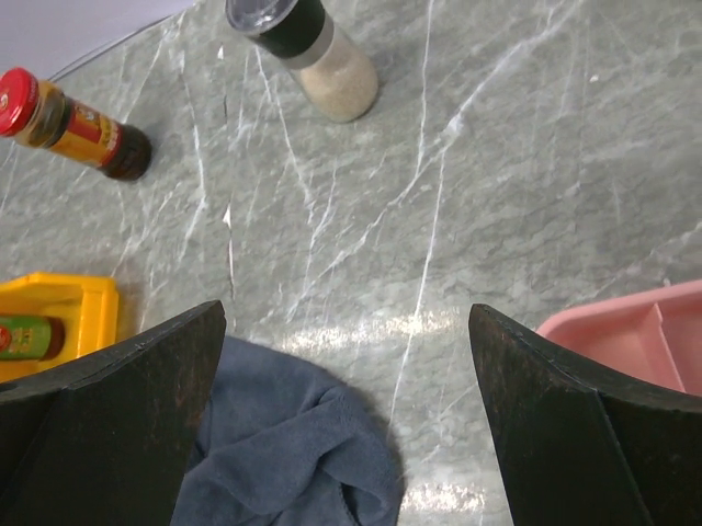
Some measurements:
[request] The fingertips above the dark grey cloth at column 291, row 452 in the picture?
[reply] Yep
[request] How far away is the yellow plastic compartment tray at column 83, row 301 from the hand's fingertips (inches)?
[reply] 15.4 in
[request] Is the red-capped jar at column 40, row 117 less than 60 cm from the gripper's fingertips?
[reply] Yep
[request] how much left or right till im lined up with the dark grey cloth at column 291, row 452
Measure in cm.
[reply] Left 4.5 cm
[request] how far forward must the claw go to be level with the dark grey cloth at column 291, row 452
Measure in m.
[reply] 0.013 m
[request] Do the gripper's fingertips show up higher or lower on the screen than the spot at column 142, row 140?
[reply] Lower
